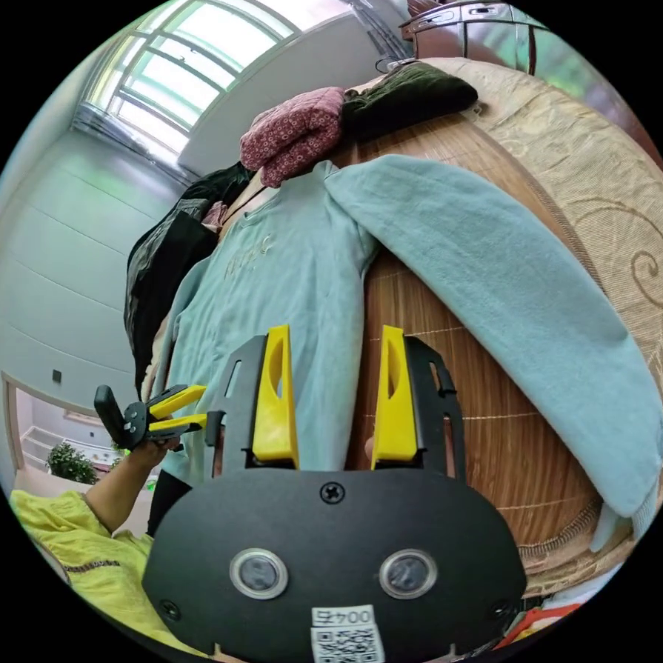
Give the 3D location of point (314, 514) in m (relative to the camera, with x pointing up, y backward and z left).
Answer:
(-0.046, -0.039, 0.004)

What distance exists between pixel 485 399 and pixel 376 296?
0.468 feet

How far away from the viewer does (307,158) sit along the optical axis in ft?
1.340

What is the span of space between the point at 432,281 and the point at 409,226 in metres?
0.060

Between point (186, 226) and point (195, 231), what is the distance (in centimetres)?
5.8

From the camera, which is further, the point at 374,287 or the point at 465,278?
the point at 374,287

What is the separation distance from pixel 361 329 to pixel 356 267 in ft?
0.224

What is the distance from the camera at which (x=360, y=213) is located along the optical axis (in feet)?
0.700

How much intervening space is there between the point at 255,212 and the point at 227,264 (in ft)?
0.581

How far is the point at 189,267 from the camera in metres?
0.669

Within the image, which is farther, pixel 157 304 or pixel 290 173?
pixel 157 304

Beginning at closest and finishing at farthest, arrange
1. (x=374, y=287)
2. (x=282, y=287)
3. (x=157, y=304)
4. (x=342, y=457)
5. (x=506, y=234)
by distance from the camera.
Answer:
1. (x=506, y=234)
2. (x=342, y=457)
3. (x=374, y=287)
4. (x=282, y=287)
5. (x=157, y=304)

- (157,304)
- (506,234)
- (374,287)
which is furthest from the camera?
(157,304)

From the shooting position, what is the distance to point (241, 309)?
363 millimetres

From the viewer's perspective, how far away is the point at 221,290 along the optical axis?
0.465 metres

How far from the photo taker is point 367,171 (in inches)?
8.08

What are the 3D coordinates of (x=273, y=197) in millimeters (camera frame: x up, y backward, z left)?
(360, -475, 156)

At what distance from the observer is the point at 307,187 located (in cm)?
38.4

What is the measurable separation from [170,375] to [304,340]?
0.518 m

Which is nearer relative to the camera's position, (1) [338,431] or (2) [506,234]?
(2) [506,234]

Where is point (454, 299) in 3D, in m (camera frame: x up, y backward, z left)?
(0.024, -0.134, -0.090)

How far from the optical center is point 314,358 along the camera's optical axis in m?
0.234

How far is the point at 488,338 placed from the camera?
0.370 ft
